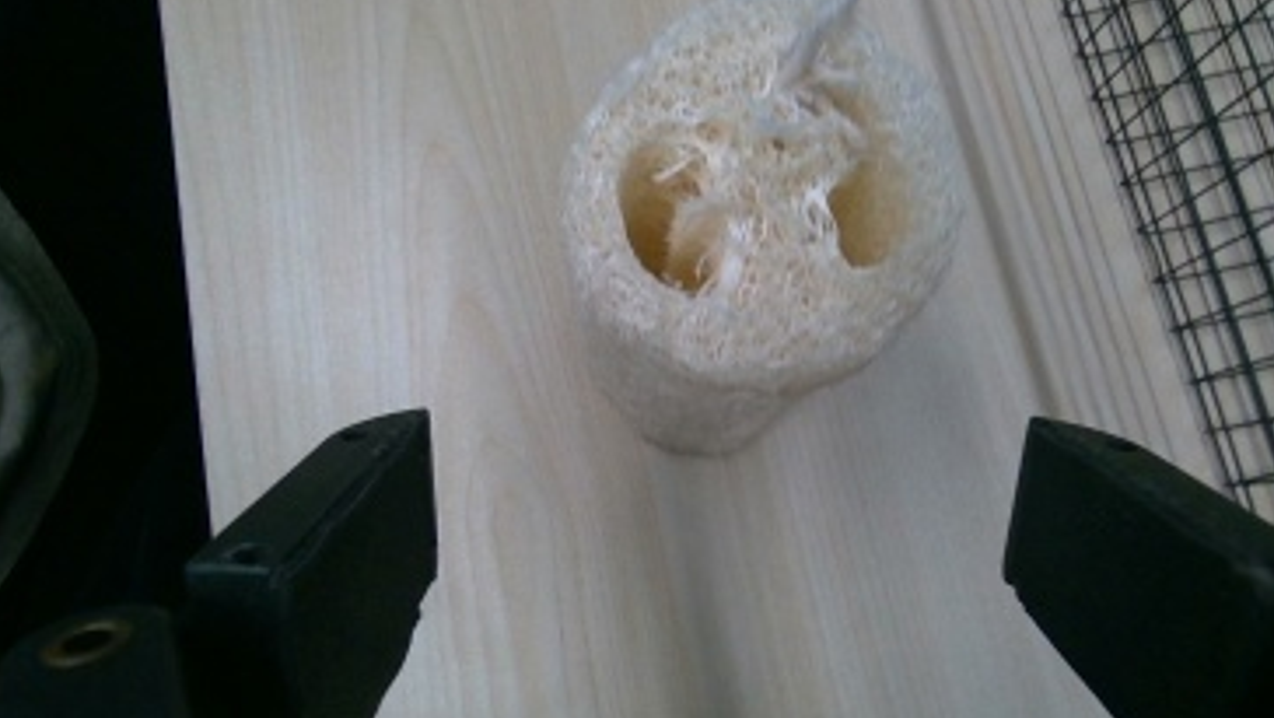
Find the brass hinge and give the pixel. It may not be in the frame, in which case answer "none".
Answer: none
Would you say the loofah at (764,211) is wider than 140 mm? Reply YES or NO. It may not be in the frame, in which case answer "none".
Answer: NO
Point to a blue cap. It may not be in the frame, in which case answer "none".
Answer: none
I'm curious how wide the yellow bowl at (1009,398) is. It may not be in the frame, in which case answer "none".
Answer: none
